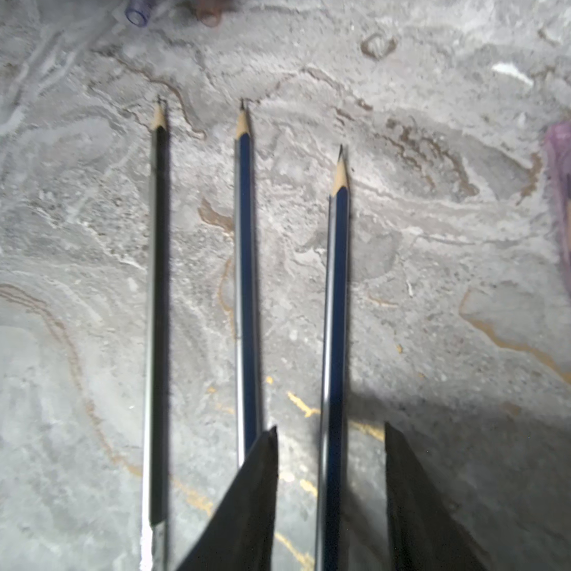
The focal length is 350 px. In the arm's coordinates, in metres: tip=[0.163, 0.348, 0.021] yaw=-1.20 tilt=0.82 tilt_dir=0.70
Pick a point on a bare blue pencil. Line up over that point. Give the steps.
Bare blue pencil: pixel (335, 300)
Going straight down, the gripper lands at: (350, 443)
Gap right in the picture ≈ -0.003 m
Gap up in the picture ≈ 0.041 m
Picture right, in the arm's axes = (cos(yaw), sin(yaw)) = (cos(-1.20), sin(-1.20)) = (0.362, -0.932)
Picture up, in the arm's axes = (-sin(yaw), cos(yaw)) = (0.932, 0.362)
Move = gap right × picture right + gap up × picture up = -0.003 × (0.362, -0.932) + 0.041 × (0.932, 0.362) = (0.037, 0.018) m
Goal = tip + move = (0.163, 0.348) + (0.037, 0.018) = (0.200, 0.366) m
Length of the move = √(0.037² + 0.018²) = 0.041 m
Already lined up (within 0.02 m)? 0.041 ≥ 0.02, so no
